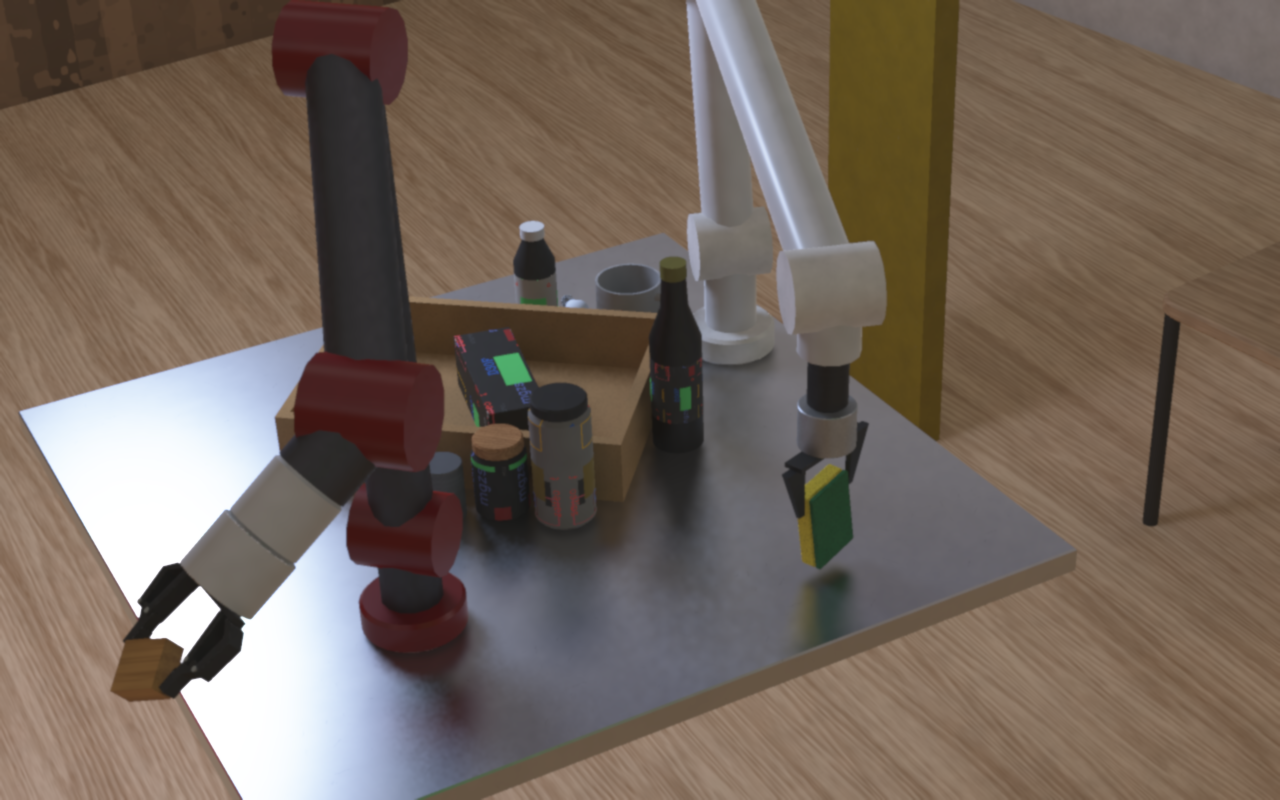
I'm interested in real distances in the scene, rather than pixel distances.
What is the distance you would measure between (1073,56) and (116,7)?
2.62m

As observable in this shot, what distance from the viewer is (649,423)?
95.94 inches

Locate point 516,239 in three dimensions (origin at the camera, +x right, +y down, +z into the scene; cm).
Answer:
(-28.7, -37.3, 484.8)

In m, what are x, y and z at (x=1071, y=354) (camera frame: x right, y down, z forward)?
(0.890, -0.094, 4.304)

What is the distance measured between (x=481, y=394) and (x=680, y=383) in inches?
9.09

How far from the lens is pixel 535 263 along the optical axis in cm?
257.7

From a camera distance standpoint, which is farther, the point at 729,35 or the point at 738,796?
the point at 738,796

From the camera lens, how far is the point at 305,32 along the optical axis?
176.7cm

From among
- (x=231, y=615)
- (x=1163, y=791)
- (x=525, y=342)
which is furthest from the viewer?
(x=1163, y=791)

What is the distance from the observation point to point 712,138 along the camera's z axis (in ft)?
8.12

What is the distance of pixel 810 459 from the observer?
6.884 feet

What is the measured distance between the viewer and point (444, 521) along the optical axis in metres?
2.06

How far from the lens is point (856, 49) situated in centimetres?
381.5

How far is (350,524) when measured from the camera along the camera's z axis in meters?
2.05

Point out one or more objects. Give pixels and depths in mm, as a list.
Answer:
- jar (500, 472): 2253 mm
- bottle (534, 268): 2577 mm

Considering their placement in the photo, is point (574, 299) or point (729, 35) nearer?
point (729, 35)

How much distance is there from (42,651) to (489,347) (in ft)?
4.76

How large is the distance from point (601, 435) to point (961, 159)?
9.523 ft
